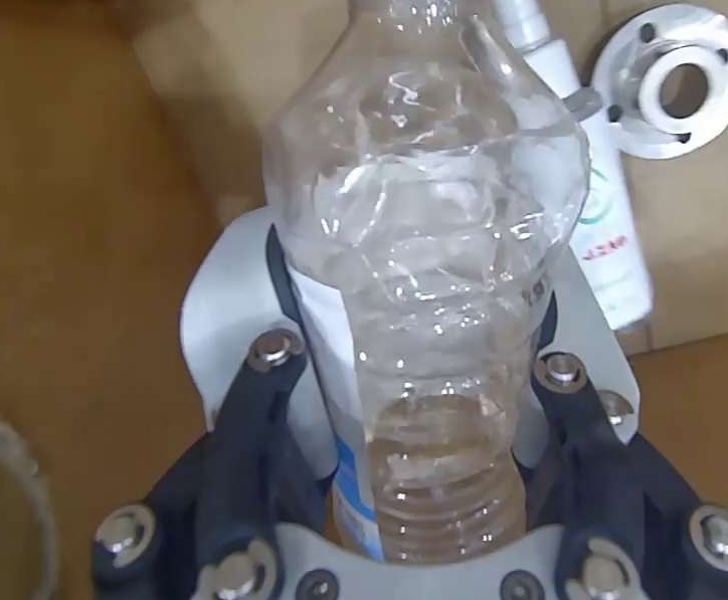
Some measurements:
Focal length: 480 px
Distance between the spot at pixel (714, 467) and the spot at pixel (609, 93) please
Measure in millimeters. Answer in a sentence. It comes to 140 millimetres.
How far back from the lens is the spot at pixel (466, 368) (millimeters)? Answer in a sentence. That's 94 millimetres.
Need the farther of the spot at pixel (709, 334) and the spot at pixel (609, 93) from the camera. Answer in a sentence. The spot at pixel (709, 334) is further.
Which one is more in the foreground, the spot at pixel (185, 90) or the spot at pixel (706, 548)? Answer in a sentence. It looks like the spot at pixel (706, 548) is nearer.
